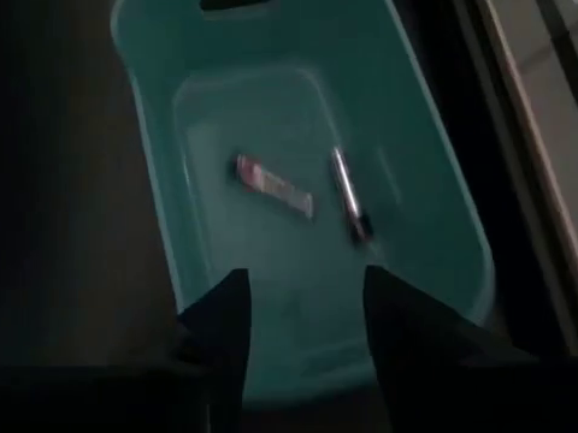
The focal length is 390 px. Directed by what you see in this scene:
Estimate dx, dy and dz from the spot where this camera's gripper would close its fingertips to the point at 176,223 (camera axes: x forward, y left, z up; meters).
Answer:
(0.053, 0.051, 0.016)

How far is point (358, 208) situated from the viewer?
0.194 metres

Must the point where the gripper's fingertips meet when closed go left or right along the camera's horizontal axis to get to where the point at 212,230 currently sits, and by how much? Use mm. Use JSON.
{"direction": "left", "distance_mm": 41}

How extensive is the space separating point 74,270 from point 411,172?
16.2cm

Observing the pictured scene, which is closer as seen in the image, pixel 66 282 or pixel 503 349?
pixel 503 349

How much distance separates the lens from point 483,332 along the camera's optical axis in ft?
0.233

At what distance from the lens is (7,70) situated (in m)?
0.207

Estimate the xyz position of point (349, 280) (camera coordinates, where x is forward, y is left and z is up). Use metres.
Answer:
(0.189, -0.029, -0.031)

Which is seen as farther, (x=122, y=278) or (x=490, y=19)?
(x=490, y=19)

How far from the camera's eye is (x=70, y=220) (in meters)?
0.189

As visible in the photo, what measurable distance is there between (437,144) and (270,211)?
82 mm

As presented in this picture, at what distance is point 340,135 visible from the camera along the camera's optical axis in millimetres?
207

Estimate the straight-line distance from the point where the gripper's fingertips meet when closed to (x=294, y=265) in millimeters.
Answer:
80

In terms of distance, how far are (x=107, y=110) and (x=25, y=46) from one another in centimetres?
6.4

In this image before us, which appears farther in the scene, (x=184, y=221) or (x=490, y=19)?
(x=490, y=19)

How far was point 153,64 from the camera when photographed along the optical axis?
0.556 feet

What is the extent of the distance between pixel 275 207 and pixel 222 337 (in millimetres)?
130

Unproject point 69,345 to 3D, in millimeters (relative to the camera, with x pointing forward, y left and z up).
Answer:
(173, 101, -59)

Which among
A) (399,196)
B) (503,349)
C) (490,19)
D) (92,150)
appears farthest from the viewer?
(490,19)

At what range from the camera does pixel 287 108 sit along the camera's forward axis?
0.683 ft

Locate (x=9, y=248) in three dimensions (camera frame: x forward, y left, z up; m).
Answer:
(0.182, 0.136, -0.015)

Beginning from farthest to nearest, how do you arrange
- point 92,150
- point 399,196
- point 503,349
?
point 92,150
point 399,196
point 503,349

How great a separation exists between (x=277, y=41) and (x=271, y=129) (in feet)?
0.139

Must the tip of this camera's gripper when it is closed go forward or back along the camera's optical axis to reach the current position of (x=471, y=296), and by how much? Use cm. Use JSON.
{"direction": "forward", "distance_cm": 2.9}

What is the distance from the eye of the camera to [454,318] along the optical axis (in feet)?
0.250

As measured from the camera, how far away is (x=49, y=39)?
21.5cm

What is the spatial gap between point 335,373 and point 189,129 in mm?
135
